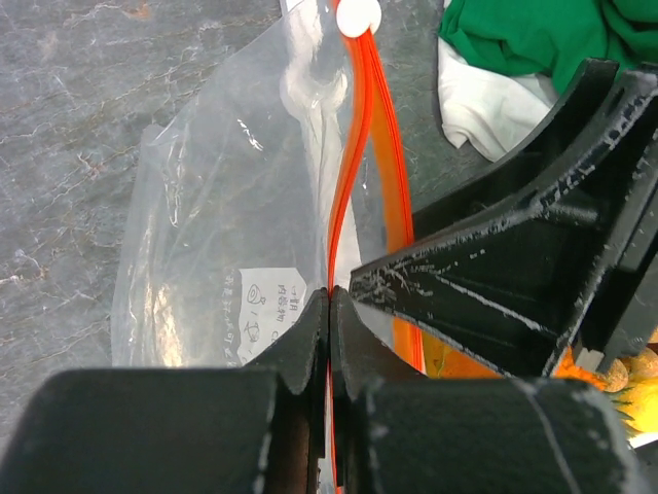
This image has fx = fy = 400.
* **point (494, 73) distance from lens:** 16.0 inches.
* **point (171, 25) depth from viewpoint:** 13.8 inches.
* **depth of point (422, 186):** 16.0 inches.
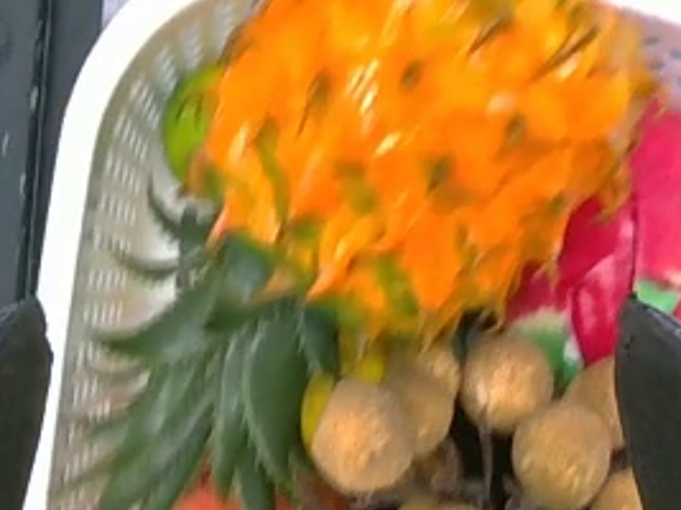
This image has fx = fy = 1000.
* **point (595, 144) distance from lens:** 8.5 inches.
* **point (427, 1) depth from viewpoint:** 8.0 inches.
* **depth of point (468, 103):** 7.9 inches.
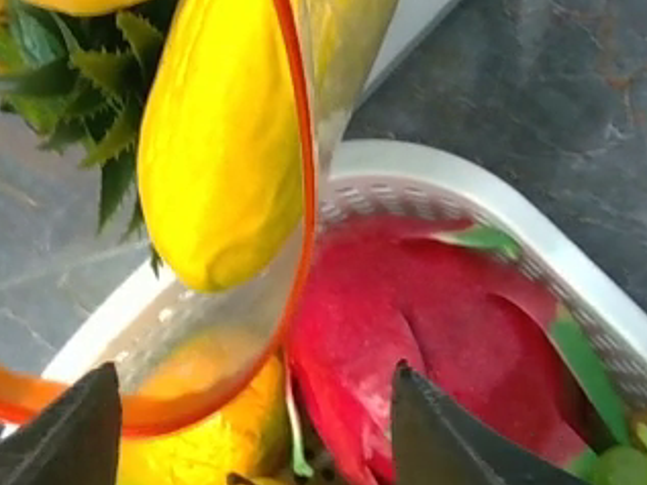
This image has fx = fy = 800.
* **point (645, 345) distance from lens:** 9.5 inches.
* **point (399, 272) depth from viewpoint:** 10.1 inches.
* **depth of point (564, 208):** 12.9 inches.
